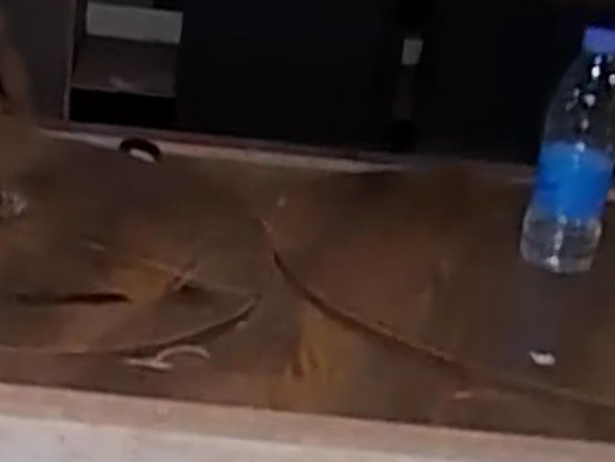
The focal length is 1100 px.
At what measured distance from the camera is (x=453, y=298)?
35.42 inches

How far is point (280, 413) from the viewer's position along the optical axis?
72.9 centimetres

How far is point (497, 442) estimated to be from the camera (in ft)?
2.42

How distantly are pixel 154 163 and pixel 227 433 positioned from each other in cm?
39.8

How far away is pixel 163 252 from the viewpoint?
2.914ft

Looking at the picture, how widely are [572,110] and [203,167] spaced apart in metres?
0.36

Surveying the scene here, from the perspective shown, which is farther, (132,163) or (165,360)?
(132,163)

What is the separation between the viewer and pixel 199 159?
1.10m

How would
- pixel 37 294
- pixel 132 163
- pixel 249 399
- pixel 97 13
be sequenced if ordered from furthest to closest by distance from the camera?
pixel 97 13
pixel 132 163
pixel 37 294
pixel 249 399

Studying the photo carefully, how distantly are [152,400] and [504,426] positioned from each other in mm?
234

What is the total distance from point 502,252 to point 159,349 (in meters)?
0.33

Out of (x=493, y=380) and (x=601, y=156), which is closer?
(x=493, y=380)

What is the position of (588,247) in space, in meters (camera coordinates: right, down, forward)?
(0.237, 0.014, 0.960)

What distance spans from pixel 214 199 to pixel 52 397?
33.0 centimetres

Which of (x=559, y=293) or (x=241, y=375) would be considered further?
(x=559, y=293)

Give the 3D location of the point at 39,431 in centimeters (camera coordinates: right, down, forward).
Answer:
(-17.5, 13.1, 70.6)

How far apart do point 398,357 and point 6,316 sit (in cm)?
28.7

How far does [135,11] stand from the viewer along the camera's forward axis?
7.856 ft

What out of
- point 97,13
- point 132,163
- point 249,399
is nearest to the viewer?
point 249,399

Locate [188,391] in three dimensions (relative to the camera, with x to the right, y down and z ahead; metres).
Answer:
(-0.078, 0.105, 0.717)

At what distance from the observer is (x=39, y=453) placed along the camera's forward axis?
0.69 metres

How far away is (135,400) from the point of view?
0.71 metres

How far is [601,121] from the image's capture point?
0.92 metres
